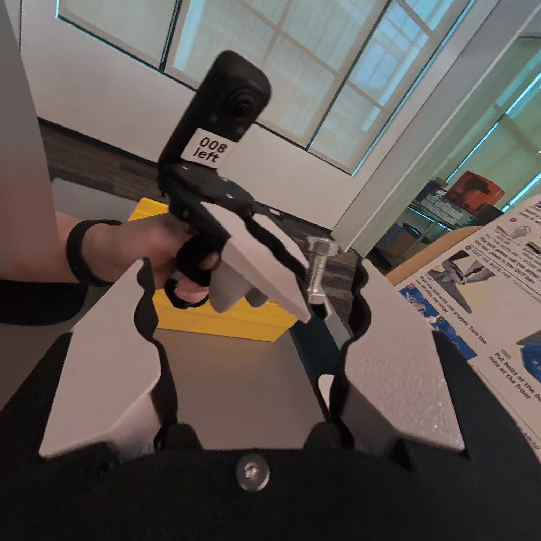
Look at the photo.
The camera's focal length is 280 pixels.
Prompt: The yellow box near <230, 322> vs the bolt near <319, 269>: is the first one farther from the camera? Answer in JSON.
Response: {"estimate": true}

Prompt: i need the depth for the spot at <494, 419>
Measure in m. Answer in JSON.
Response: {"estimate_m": 0.064}

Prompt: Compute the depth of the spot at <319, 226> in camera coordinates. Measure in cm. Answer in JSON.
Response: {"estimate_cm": 380.4}

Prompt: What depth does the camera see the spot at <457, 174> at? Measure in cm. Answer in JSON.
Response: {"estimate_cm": 395.1}

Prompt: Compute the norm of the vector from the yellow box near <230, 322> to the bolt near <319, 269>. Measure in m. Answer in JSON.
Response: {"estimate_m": 0.308}

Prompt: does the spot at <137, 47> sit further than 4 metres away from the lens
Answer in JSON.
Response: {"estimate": false}

